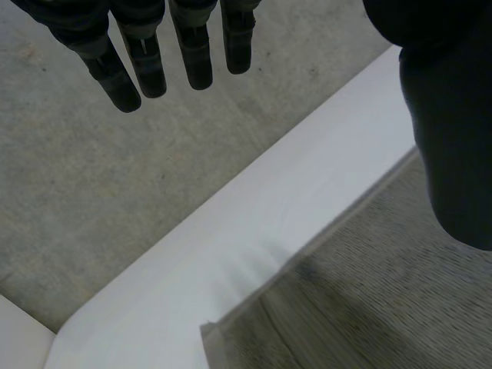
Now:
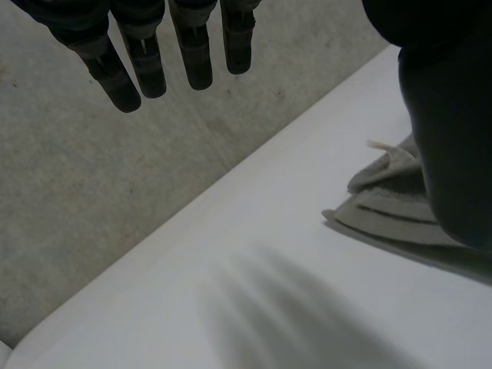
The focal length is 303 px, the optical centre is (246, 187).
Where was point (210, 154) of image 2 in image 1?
[241, 137]
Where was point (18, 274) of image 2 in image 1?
[56, 261]
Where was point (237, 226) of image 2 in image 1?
[281, 212]
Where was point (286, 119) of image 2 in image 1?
[319, 98]
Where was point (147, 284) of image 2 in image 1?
[188, 273]
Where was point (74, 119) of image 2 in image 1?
[104, 103]
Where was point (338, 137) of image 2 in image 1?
[383, 116]
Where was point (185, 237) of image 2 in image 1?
[223, 223]
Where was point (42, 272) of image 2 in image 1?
[79, 259]
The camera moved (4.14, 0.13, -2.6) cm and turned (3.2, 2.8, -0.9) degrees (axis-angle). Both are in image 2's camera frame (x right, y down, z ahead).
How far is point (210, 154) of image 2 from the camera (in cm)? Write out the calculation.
In image 1: (241, 137)
Lens distortion: small
Without the rotation = (241, 137) rotated by (-3.2, -2.8, 0.9) degrees = (227, 154)
Shift in x = 227 - 210 = 17 px
Pixels from centre = 227 - 246 = -19 px
Depth = (focal length · move right - pixels from centre · move ahead) / shift = (303 · 4.14 - (-19) · (-2.6)) / 17 = (1254.42 - 49.4) / 17 = 1205.02 / 17 = 70.9 cm
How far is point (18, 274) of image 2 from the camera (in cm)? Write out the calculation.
In image 1: (56, 261)
Lens distortion: small
Without the rotation = (56, 261) rotated by (-3.2, -2.8, 0.9) degrees = (30, 279)
Shift in x = 30 - 18 = 12 px
Pixels from centre = 30 - 246 = -216 px
Depth = (focal length · move right - pixels from centre · move ahead) / shift = (303 · 4.14 - (-216) · (-2.6)) / 12 = (1254.42 - 561.6) / 12 = 692.82 / 12 = 57.7 cm
